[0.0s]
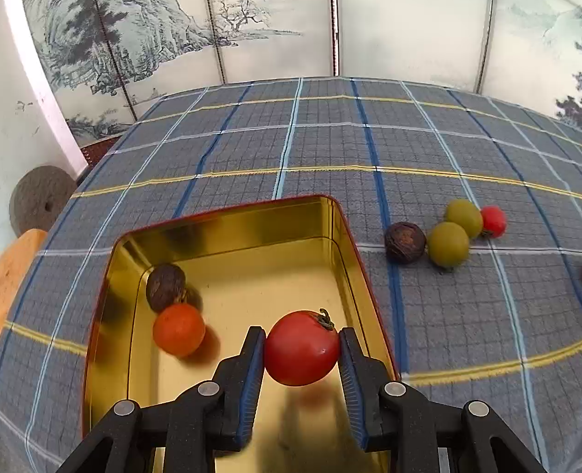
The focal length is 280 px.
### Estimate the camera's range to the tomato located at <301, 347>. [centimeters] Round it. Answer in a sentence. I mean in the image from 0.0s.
I'd say 10 centimeters.

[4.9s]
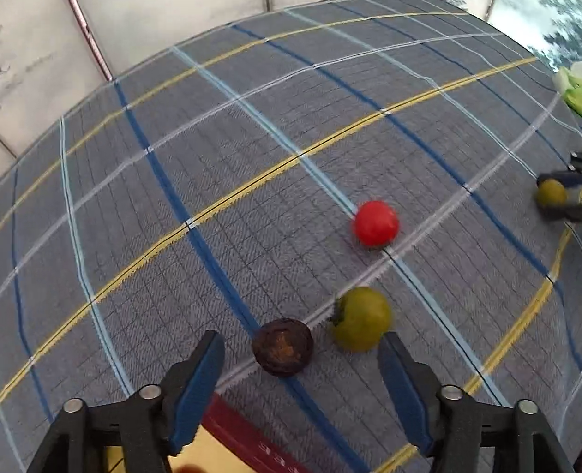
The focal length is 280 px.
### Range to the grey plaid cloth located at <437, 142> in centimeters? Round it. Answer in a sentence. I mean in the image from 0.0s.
It's roughly 33 centimeters from the lens.

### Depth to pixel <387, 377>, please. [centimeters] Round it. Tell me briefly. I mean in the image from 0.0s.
Roughly 8 centimeters from the viewpoint.

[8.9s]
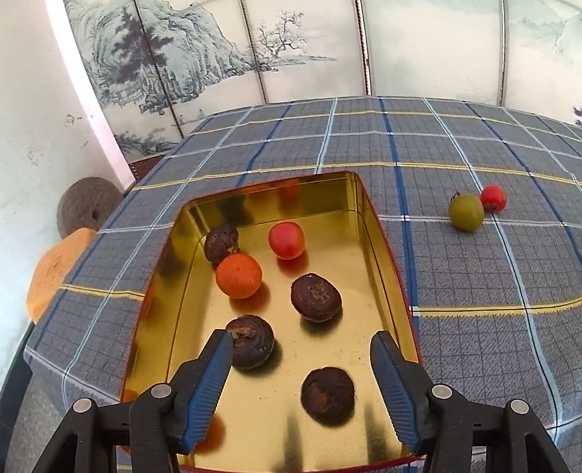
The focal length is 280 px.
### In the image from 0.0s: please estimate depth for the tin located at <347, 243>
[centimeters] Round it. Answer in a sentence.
The camera is 18 centimeters from the tin located at <347, 243>.

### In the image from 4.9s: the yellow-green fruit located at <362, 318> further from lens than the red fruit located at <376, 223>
no

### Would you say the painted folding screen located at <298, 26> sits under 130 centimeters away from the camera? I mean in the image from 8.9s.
yes

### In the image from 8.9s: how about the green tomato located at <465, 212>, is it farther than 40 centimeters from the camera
no

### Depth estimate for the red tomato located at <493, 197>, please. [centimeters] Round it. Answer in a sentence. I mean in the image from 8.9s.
Its depth is about 24 centimeters.

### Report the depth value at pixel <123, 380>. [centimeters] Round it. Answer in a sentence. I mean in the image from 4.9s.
I'd say 16 centimeters.

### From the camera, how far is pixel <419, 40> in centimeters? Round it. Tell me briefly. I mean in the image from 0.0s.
About 66 centimeters from the camera.

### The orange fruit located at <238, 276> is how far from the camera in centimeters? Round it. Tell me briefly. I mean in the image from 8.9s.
22 centimeters from the camera.

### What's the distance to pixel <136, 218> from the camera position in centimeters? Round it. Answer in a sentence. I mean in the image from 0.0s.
Its depth is about 29 centimeters.

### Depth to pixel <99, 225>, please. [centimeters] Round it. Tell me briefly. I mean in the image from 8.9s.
Depth: 134 centimeters.

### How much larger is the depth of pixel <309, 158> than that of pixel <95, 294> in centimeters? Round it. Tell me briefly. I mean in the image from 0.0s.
Looks like 10 centimeters.

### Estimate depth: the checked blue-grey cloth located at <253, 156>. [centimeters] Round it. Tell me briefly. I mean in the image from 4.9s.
23 centimeters.

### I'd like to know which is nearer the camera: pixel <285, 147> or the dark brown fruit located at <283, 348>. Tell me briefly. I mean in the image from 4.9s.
Going with the dark brown fruit located at <283, 348>.

